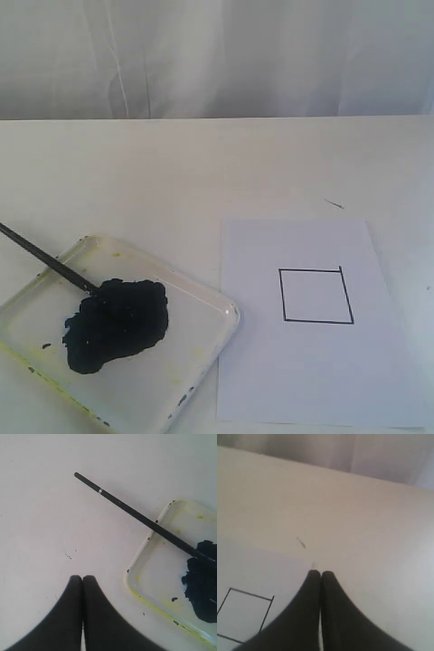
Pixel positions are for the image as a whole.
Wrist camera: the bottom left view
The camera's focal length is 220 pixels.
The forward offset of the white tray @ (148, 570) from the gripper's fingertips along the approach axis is 22 cm.
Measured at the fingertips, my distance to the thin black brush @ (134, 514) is 27 cm.
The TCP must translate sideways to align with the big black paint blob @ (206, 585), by 20 cm to the right.
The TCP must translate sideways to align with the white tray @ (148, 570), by 11 cm to the right.
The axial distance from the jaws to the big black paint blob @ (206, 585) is 20 cm.
